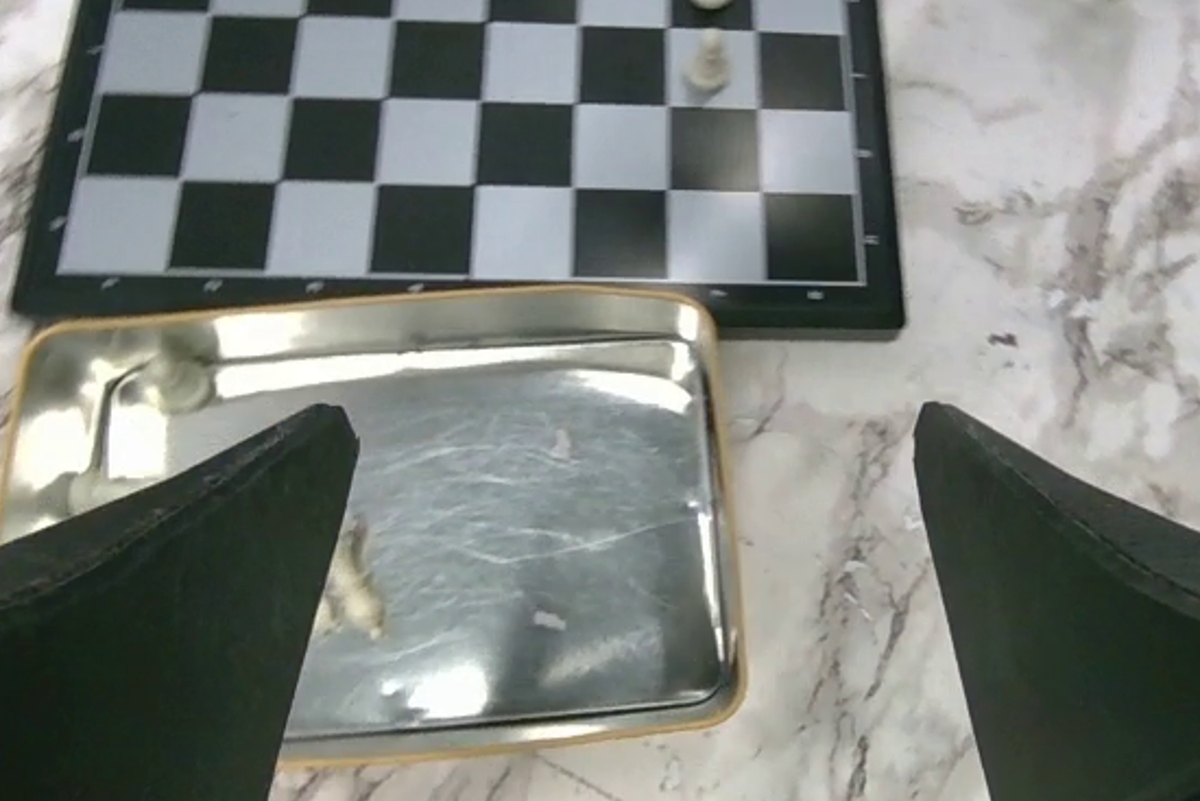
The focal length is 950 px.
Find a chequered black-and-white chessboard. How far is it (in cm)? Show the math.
Position in the image: (380, 108)
Edges: (70, 52), (880, 52)
Size in pixels = 880 - 70 = 810 px
Real size ≈ 28.0 cm
Depth = focal length * real size / size in pixels = 950 * 28.0 / 810 = 32.8 cm
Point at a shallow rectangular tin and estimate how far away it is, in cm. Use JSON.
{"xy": [529, 393], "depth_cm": 30.3}
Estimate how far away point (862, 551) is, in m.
0.300
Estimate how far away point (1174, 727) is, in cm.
7.4
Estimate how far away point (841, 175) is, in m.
0.322
